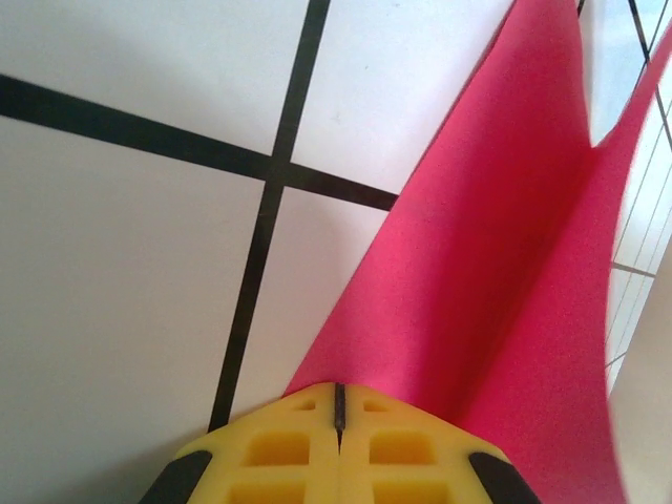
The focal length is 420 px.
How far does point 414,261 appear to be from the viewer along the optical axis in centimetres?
10.2

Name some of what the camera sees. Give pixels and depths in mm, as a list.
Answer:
- paper (494, 264): 135 mm

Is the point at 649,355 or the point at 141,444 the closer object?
the point at 141,444

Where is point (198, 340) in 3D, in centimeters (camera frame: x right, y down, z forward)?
(-2.1, 1.4, 6.6)

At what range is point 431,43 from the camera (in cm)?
8.5

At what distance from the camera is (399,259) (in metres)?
0.097

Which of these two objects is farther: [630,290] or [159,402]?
[630,290]

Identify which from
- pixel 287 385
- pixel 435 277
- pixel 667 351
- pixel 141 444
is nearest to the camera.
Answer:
pixel 141 444

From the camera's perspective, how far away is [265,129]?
63 mm

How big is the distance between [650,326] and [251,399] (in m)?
0.621

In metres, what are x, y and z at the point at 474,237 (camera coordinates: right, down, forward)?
(0.041, -0.005, 0.121)

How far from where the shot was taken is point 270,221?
0.069 m

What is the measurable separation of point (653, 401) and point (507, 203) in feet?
1.894

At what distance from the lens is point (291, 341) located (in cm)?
8.1

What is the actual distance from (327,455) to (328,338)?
2.8 centimetres

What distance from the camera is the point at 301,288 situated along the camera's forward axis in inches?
3.10

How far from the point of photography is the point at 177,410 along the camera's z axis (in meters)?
0.067

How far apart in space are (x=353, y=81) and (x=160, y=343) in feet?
0.176
